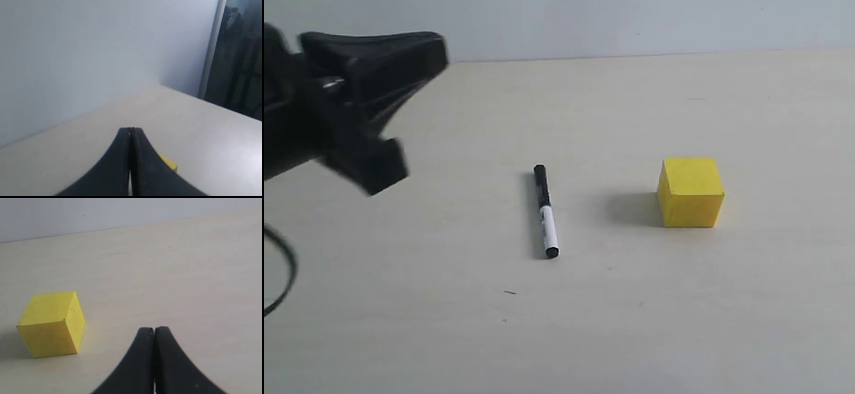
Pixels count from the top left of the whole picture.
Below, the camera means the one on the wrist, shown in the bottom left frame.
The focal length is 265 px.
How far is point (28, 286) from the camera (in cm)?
47.9
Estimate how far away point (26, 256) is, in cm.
58.3
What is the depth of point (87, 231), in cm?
66.1
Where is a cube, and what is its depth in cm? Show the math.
Position in the image: (52, 324)
Endpoints: (17, 328), (85, 321)
Size in the image = √((85 − 17)² + (328 − 321)²) = 68 px
Physical size ≈ 8.6 cm
Distance from the camera = focal length × physical size ÷ size in the image = 265 × 8.6 ÷ 68 = 33.5 cm
